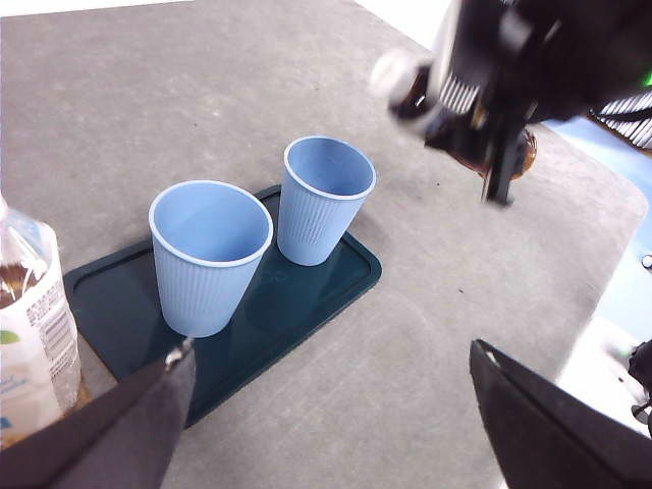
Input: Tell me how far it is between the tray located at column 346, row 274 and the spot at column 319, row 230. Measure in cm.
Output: 7.6 cm
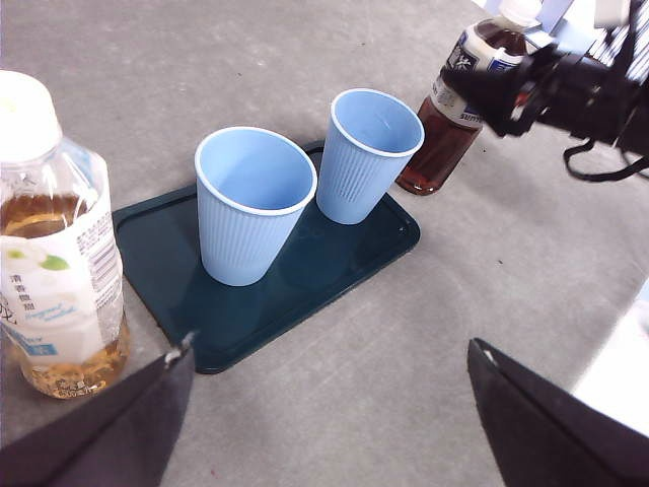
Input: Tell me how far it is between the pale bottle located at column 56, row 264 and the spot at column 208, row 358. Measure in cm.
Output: 16.7 cm
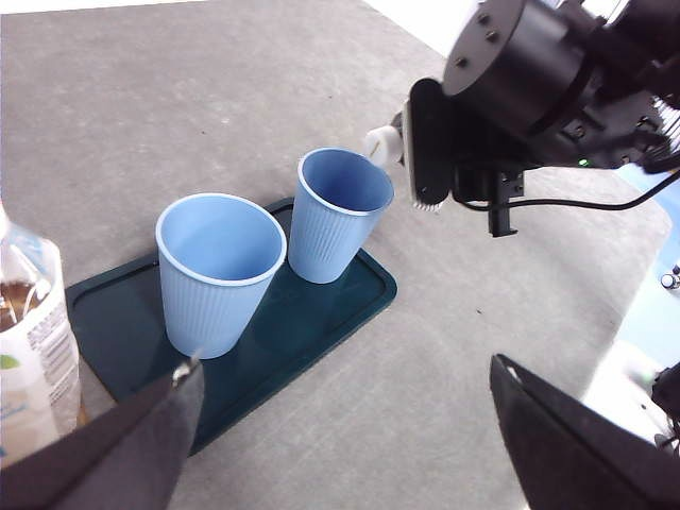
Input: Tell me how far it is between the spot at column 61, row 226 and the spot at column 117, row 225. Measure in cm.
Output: 4.4 cm
